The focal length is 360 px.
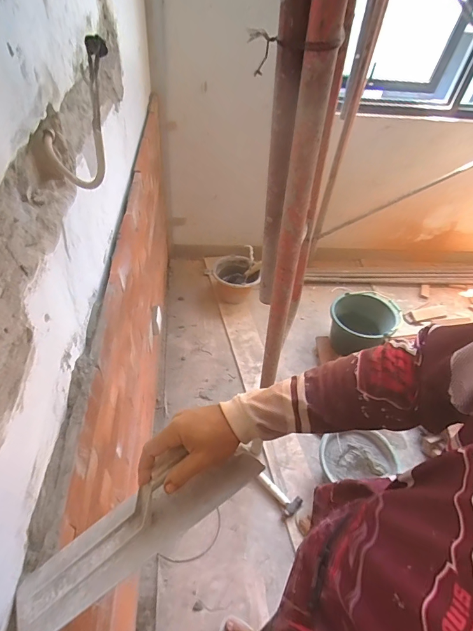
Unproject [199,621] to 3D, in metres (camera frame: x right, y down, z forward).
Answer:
(-0.109, 0.893, 1.053)

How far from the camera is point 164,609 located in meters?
1.070

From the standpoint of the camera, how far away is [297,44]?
451 mm

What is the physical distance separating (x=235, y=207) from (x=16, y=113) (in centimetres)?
158.0

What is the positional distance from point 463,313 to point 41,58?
7.141 ft

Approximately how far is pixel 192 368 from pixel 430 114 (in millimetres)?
1541

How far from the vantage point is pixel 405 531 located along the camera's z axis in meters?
0.307

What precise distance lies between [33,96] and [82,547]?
55.0cm

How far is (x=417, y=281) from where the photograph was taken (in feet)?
7.045

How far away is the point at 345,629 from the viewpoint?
0.322 meters

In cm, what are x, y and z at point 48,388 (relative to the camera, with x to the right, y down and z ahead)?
(-26.3, 10.1, 49.3)

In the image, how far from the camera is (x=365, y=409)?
1.380ft

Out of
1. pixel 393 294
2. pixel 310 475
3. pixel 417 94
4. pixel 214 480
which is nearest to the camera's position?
pixel 214 480

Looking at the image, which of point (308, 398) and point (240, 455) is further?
point (240, 455)

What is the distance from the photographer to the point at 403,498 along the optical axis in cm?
34.1

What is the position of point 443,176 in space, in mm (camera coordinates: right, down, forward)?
(1014, -685, 1767)

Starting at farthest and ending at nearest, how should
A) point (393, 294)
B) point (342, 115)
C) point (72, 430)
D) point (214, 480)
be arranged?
point (393, 294)
point (342, 115)
point (72, 430)
point (214, 480)

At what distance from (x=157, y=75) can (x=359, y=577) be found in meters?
1.630

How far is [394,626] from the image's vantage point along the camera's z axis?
266mm

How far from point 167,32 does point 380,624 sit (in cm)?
166.1

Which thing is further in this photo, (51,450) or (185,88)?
(185,88)

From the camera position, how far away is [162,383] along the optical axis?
5.133 ft
